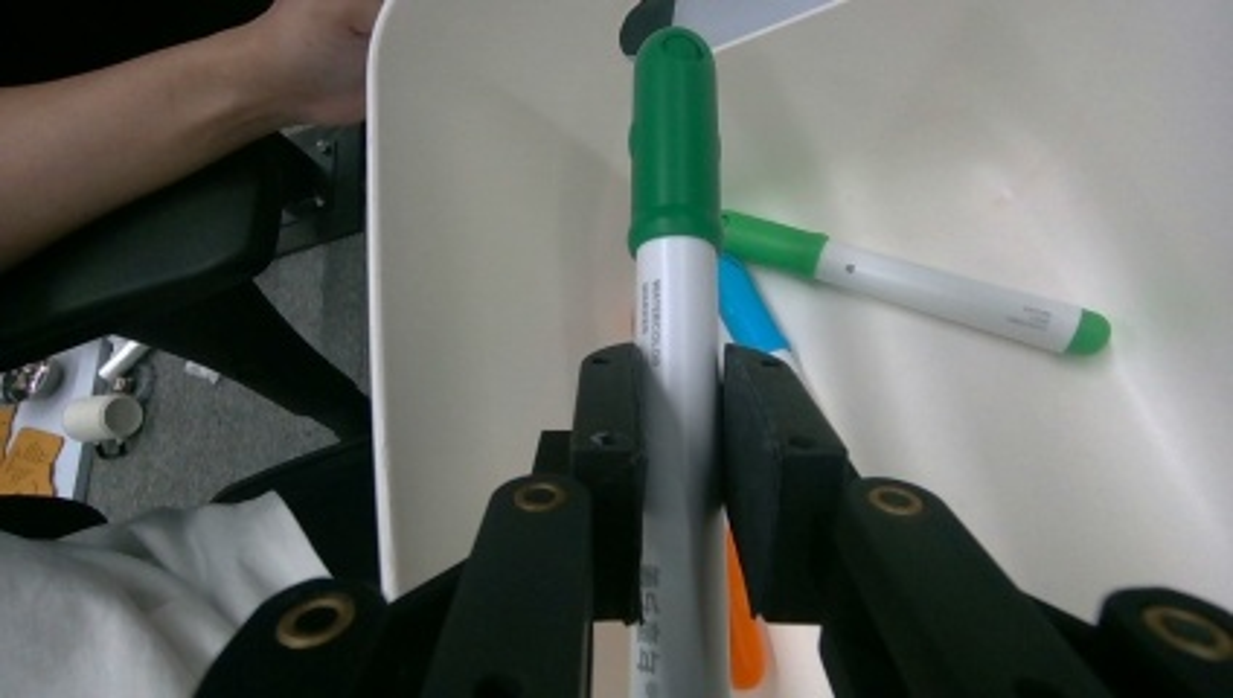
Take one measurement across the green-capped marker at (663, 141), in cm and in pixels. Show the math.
Actual size: about 1.7 cm
Endpoints: (629, 141), (719, 141)
Size in pixels = 719 - 629 = 90 px
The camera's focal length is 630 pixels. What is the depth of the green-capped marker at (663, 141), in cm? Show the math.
Distance from the camera = focal length * actual size / size in pixels = 630 * 1.7 / 90 = 11.9 cm
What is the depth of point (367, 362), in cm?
112.6
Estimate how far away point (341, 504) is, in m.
0.39
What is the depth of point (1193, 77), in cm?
15.6
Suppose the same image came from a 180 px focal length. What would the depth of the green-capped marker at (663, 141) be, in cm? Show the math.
Distance from the camera = focal length * actual size / size in pixels = 180 * 1.7 / 90 = 3.4 cm
